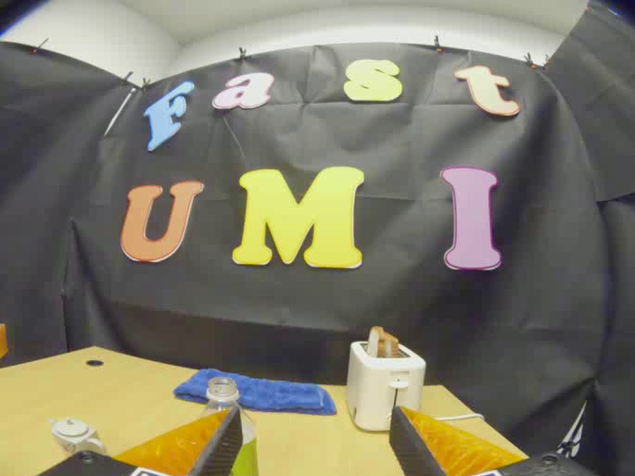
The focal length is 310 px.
Q1. I'd like the distance from the camera to point 109,360. Report lengths in cm. Round it. Spell it out.
A1. Seventy-one centimetres

Q2. Please report how much more distance separates the camera from point 89,265 than from point 474,178. Report lengths in cm. Round it. Spell it out.
A2. Twenty centimetres

Q3. Please give distance of point 374,121 from point 309,252. Report lengths in cm. Round it. Spell it out.
A3. Fifty-one centimetres

